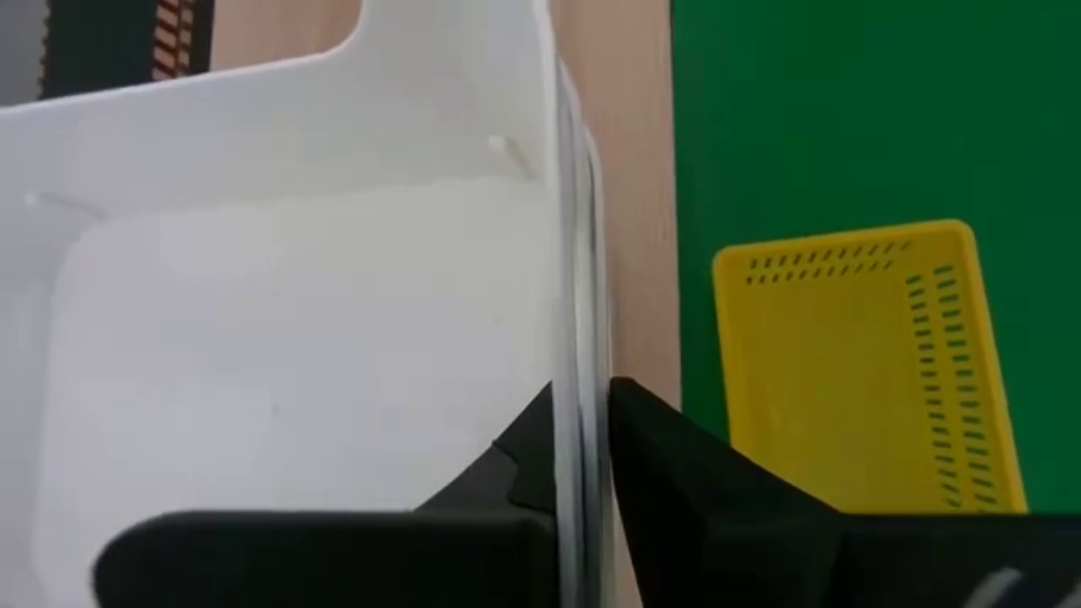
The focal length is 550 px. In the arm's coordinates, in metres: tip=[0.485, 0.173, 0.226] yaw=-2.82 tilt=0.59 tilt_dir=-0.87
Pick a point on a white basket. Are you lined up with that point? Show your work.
White basket: pixel (289, 321)
Spot straight below the gripper: (657, 413)
Gap right in the picture ≈ -0.088 m
Gap up in the picture ≈ 0.024 m
Picture right, in the arm's axes = (cos(yaw), sin(yaw)) = (cos(-2.82), sin(-2.82)) = (-0.949, -0.316)
Picture up, in the arm's axes = (-sin(yaw), cos(yaw)) = (0.316, -0.949)
Move = gap right × picture right + gap up × picture up = -0.088 × (-0.949, -0.316) + 0.024 × (0.316, -0.949) = (0.091, 0.005) m
Goal = tip + move = (0.485, 0.173) + (0.091, 0.005) = (0.576, 0.178) m
Length of the move = √(0.091² + 0.005²) = 0.091 m
Lined up (within 0.02 m)? 0.091 ≥ 0.02, so no
